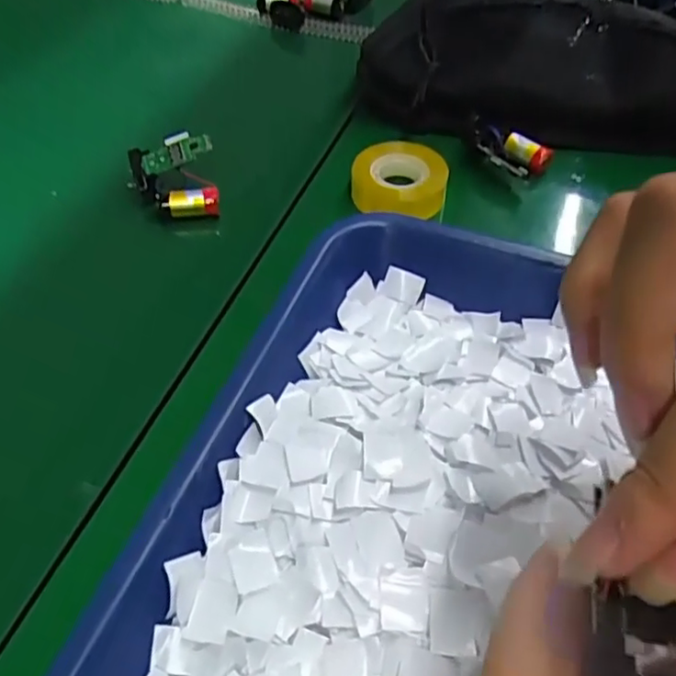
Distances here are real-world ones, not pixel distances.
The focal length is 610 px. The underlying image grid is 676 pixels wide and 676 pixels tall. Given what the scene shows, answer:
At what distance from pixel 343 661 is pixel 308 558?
0.114 ft

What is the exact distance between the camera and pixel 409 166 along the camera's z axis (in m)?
0.382

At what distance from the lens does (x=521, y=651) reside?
129 millimetres

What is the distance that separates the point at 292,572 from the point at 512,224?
25.1 cm

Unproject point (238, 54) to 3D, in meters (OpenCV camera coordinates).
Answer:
(-0.087, -0.248, 0.536)

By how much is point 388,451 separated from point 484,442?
0.124ft

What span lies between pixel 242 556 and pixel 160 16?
1.574ft

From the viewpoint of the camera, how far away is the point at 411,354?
28.3cm

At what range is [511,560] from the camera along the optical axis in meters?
0.212

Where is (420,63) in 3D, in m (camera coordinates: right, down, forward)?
(0.055, -0.184, 0.409)

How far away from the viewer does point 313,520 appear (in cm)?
22.1

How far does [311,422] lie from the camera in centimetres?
25.4

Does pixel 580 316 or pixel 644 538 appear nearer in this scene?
pixel 644 538

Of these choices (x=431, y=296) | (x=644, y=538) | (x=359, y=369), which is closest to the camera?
(x=644, y=538)

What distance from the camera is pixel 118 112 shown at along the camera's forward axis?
543 millimetres

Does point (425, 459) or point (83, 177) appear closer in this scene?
point (425, 459)

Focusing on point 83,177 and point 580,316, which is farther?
point 83,177

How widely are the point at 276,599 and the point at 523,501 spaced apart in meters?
0.094

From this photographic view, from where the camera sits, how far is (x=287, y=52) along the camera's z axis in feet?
1.751

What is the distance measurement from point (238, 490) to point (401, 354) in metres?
0.099

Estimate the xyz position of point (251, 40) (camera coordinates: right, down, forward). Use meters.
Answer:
(-0.075, -0.258, 0.531)

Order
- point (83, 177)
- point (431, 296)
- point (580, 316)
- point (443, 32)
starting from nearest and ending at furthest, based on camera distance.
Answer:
point (580, 316) → point (431, 296) → point (443, 32) → point (83, 177)

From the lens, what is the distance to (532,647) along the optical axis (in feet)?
0.426
